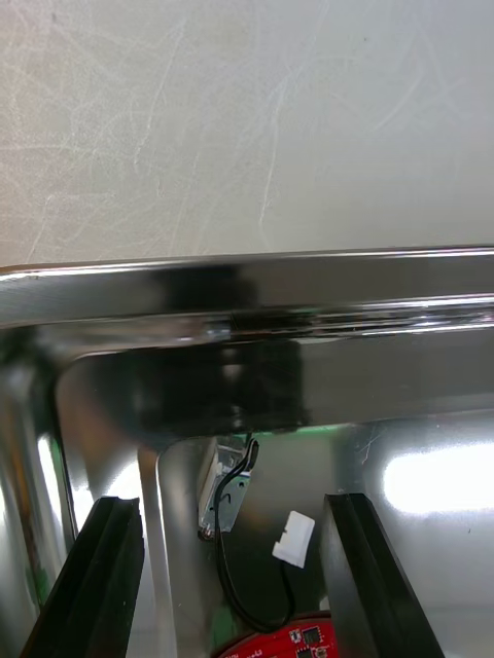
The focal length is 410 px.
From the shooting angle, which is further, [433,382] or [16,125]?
[433,382]

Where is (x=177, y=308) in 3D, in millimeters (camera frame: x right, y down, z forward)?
(-13, -2, 87)

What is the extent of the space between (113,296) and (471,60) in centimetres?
11.5

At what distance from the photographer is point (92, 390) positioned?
12.0cm

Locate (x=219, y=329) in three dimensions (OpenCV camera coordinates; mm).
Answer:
(-5, 3, 116)

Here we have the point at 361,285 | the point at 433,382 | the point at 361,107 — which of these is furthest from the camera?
the point at 433,382

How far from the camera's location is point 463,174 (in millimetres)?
118

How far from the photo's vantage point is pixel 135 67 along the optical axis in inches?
4.03

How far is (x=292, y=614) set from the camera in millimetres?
149

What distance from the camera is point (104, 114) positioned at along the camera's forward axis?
0.342ft

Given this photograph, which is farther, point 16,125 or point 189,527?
point 189,527

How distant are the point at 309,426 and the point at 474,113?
0.104 metres

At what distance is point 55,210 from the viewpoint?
0.109 m

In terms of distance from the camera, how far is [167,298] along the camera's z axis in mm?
86

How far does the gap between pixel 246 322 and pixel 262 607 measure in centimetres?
11.1

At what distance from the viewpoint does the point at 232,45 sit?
10.3cm

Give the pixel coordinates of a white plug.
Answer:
[293,538]

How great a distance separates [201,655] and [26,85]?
19.5 cm
